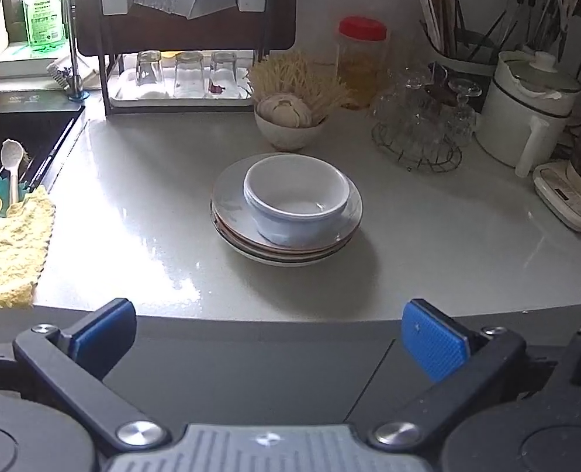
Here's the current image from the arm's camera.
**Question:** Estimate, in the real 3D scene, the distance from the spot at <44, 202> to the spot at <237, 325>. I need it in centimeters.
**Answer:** About 32.8 centimeters, straight-line.

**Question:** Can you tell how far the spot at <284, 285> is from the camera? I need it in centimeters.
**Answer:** Approximately 51.0 centimeters.

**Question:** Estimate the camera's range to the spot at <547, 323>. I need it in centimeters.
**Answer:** That's 53.9 centimeters.

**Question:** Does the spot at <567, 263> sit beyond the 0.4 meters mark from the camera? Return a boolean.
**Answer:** True

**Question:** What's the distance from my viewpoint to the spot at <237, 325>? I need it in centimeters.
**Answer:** I'd say 47.2 centimeters.

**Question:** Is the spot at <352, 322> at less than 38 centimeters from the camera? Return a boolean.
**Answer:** False

